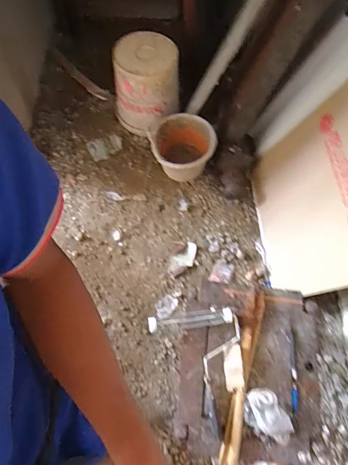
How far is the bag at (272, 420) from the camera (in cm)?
98.6
